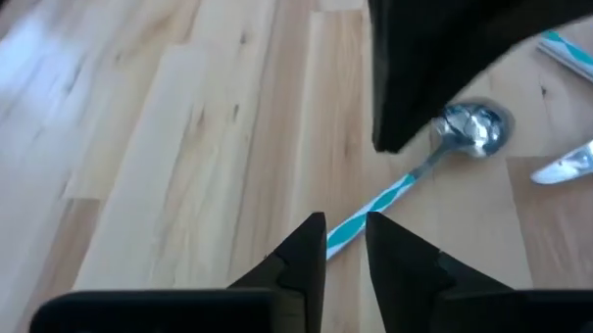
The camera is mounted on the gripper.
Could the gripper sweep through the whole left half of the photo and hit the teal-handled utensil near x=473, y=124?
no
The teal-handled utensil near x=473, y=124 would linger in the frame longest under a pan in which direction, right or left?
right
